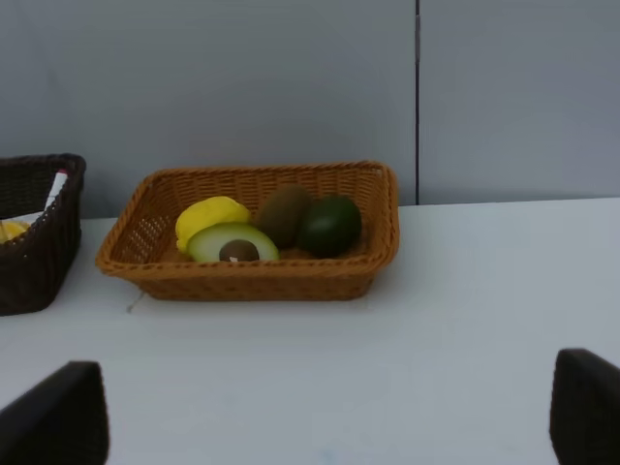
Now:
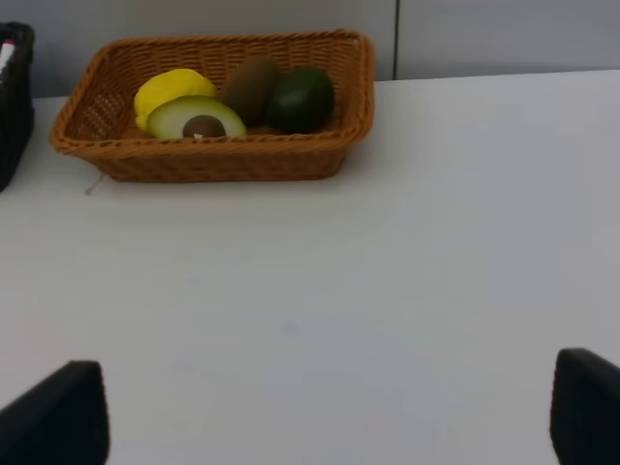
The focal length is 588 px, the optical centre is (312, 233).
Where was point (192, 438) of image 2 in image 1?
out of view
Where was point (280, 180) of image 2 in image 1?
[309, 300]
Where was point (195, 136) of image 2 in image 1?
[230, 259]
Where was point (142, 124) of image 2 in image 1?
[182, 247]
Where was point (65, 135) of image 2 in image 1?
[110, 257]
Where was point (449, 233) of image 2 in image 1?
[475, 357]
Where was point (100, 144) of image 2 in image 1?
[143, 267]
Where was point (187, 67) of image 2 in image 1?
[224, 194]
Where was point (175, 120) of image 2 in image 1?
[213, 244]
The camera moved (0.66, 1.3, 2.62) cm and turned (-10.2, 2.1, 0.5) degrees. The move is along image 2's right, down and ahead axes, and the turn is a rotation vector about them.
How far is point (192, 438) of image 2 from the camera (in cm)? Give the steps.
In image 1: out of view, so can't triangulate
Estimated depth ≈ 39.8 cm
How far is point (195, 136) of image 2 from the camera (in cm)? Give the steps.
In image 1: (230, 259)
Lens distortion: small
Corrected for the turn = (230, 259) rotated by (10.2, -2.1, -0.5) degrees = (207, 154)
Parallax in y = 154 - 136 = 18 px
Pixels from centre = 154 - 233 = -79 px
Depth = (focal length × move down - pixels from centre × move ahead) / parallax = (588 × 1.3 - (-79) × 2.62) / 18 = (764.4 - (-206.98)) / 18 = 971.38 / 18 = 54.0 cm
